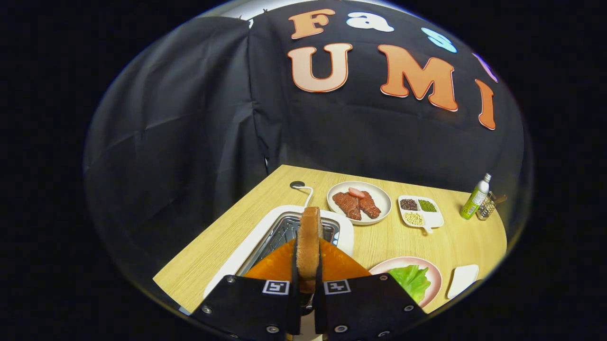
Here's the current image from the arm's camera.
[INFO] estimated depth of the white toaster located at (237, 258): 5.5 inches
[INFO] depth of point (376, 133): 24.9 inches
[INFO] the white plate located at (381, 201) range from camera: 18.4 inches
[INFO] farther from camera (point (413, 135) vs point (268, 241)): point (413, 135)
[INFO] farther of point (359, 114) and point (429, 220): point (359, 114)
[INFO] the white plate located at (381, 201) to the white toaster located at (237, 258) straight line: 18.2 inches
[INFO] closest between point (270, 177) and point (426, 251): point (426, 251)
